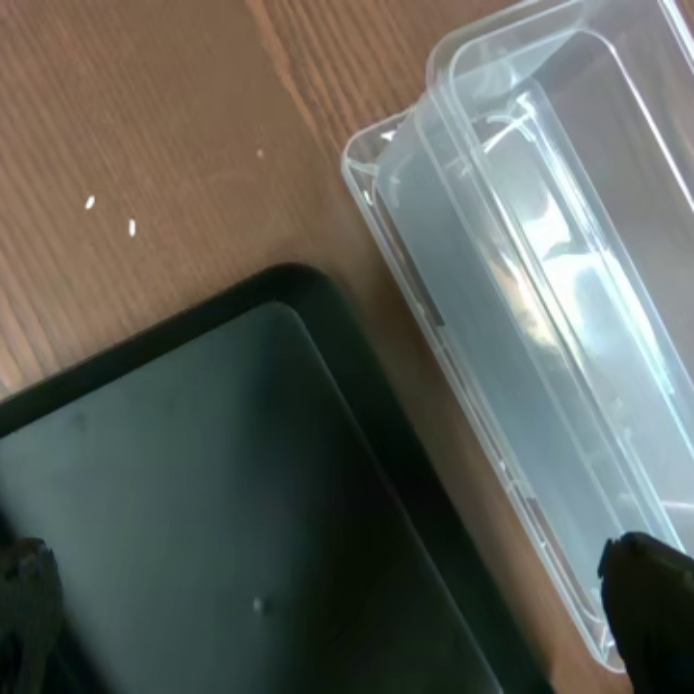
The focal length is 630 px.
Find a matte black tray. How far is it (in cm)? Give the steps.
Pixel: (209, 463)
Opposite edges: (55, 661), (428, 464)
Size in pixels = sqrt((428 - 55)**2 + (661 - 464)**2) = 422 px
Real size ~ 18.9 cm
Distance from the camera = focal length * real size / size in pixels = 630 * 18.9 / 422 = 28.2 cm
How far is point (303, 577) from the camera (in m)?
0.30
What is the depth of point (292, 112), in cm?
32.9
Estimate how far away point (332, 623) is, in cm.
30.1
